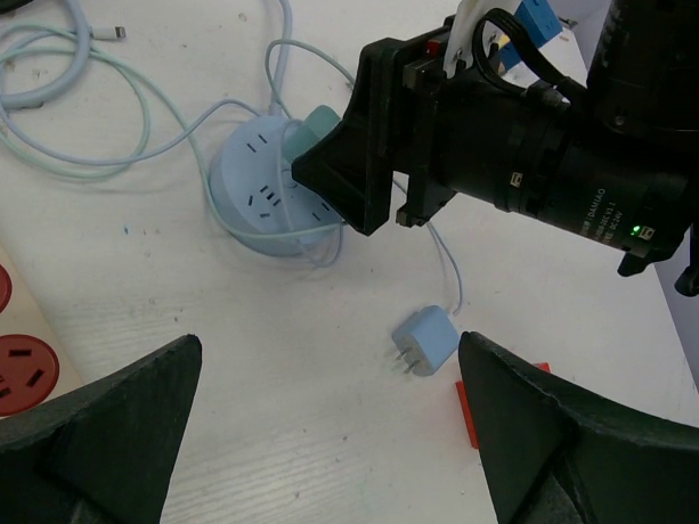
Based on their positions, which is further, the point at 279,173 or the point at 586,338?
the point at 586,338

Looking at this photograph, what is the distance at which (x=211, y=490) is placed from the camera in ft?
0.858

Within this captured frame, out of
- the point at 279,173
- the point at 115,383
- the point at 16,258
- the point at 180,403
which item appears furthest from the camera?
the point at 279,173

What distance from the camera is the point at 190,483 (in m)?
0.256

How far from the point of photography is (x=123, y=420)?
0.097 metres

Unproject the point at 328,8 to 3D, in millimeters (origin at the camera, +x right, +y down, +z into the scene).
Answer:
(-20, -249, 435)

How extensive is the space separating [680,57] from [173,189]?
27.5cm

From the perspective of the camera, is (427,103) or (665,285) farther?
(665,285)

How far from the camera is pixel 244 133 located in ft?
1.019

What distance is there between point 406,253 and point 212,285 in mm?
178

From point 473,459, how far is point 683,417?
431 millimetres

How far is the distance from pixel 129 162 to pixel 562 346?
0.463m

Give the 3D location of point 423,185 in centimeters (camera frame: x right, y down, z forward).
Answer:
(3.8, -3.9, 22.7)

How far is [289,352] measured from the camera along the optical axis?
1.024ft

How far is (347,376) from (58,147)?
0.792 feet

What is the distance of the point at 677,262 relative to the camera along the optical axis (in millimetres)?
698

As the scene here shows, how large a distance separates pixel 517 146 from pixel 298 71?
253mm

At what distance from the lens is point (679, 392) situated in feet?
2.032

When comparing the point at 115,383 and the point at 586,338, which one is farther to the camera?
the point at 586,338

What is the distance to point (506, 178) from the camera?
0.206 metres

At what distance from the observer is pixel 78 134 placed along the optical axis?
27.6cm

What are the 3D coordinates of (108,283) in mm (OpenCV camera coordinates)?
(-142, 12, 262)

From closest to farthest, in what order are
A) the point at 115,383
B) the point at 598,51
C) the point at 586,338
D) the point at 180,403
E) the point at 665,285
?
the point at 115,383 → the point at 180,403 → the point at 598,51 → the point at 586,338 → the point at 665,285
